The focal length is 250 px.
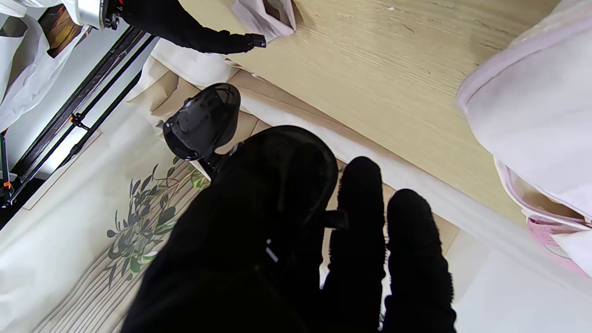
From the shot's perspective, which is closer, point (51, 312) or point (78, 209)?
point (51, 312)

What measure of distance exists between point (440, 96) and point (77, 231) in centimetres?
88.5

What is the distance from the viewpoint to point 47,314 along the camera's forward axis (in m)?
0.588

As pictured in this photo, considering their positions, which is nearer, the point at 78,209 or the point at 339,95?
the point at 339,95

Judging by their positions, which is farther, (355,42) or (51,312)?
(51,312)

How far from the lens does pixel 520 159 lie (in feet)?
0.607

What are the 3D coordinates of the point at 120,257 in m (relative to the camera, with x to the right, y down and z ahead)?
(-0.393, 0.206, 0.597)

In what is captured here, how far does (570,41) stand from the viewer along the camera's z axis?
0.094m

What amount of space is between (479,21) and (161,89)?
1.062 meters

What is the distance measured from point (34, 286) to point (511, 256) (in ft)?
3.469

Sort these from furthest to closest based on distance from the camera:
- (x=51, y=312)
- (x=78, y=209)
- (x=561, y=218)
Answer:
1. (x=78, y=209)
2. (x=51, y=312)
3. (x=561, y=218)

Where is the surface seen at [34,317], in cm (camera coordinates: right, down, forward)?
(-61.0, 35.4, 59.8)

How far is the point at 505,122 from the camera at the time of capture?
0.521 ft

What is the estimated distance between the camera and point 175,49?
3.395 feet

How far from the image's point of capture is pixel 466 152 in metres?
0.353

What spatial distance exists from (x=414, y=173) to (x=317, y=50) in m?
0.294

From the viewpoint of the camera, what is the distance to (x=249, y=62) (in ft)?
2.315

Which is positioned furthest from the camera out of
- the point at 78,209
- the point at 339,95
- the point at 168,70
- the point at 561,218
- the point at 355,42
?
the point at 168,70

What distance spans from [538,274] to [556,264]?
1.21 inches

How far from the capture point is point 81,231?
0.680 metres

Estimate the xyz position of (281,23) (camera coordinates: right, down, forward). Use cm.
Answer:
(-0.6, -20.9, 35.7)

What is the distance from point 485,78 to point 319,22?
0.853 feet

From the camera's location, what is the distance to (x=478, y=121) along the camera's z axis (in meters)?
0.174
